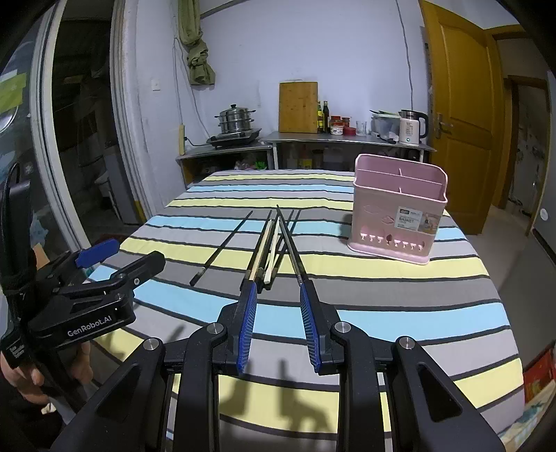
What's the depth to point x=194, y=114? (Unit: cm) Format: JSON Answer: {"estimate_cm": 150.8}
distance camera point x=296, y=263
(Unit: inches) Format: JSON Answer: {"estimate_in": 12.4}
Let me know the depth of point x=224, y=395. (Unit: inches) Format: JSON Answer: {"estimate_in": 6.4}
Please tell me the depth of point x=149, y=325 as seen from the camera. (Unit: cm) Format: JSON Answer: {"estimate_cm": 23.5}
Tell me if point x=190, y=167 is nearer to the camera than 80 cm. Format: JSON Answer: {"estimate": false}
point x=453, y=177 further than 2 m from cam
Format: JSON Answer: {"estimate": false}
